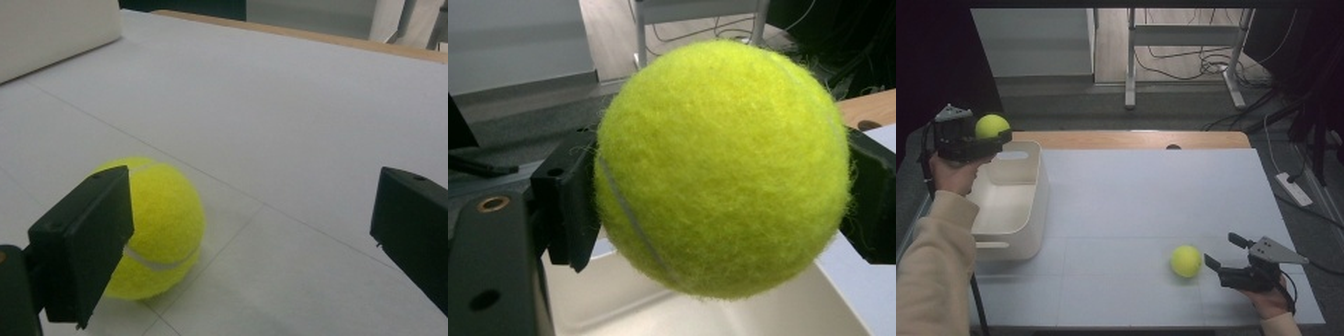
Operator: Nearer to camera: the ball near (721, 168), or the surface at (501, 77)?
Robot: the ball near (721, 168)
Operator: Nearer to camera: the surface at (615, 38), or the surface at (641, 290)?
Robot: the surface at (641, 290)
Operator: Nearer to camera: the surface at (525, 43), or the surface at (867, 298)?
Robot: the surface at (867, 298)
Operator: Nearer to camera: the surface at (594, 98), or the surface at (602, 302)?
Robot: the surface at (602, 302)
